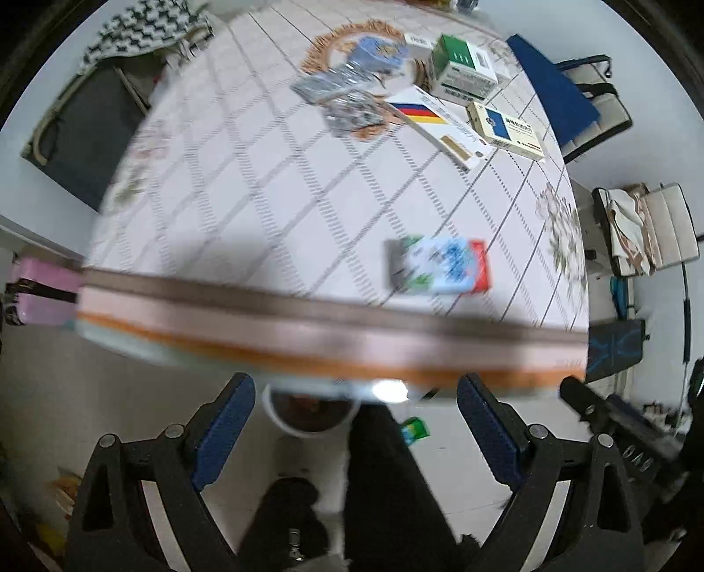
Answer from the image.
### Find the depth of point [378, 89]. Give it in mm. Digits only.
304

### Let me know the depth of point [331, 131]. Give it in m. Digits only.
0.279

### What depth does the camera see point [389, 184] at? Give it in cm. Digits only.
27.8

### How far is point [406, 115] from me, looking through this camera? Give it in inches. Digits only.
11.5

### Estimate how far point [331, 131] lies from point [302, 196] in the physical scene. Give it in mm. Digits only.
100

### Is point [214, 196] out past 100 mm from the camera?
Yep.

